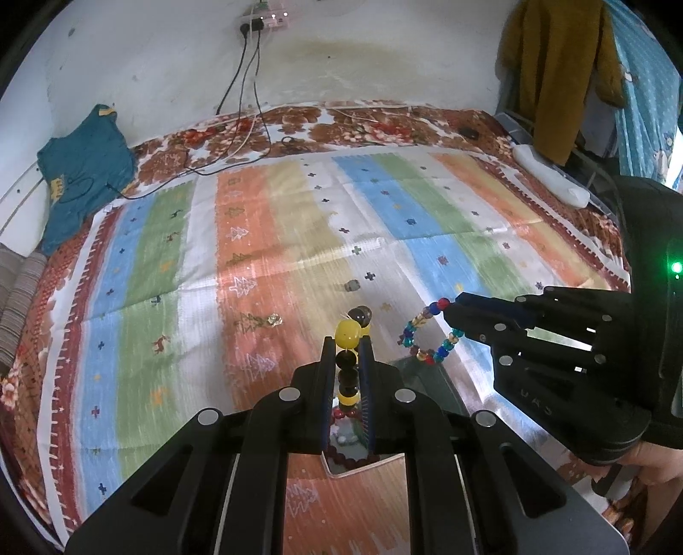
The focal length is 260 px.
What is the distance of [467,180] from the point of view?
0.672 meters

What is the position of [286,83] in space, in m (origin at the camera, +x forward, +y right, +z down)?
(0.759, -0.224, -0.739)

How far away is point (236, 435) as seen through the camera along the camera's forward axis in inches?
2.42

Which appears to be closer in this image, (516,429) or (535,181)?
(516,429)

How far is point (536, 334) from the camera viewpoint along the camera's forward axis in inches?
13.10

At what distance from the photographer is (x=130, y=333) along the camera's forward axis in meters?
0.293

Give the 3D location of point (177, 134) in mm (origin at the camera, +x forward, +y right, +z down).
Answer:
(704, -617, -539)

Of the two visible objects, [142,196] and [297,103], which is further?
[297,103]

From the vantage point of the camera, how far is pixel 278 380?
286mm

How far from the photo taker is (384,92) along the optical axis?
878 millimetres

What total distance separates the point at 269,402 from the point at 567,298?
17.6cm

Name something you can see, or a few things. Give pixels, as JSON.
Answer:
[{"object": "shiny metal tray", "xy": [426, 375]}]

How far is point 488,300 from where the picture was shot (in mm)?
153

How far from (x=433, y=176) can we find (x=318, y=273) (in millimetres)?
473

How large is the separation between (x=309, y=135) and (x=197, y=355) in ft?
2.417

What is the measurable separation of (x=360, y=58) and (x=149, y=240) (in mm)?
957

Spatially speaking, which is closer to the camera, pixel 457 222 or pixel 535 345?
pixel 535 345

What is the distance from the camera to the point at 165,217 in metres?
0.469
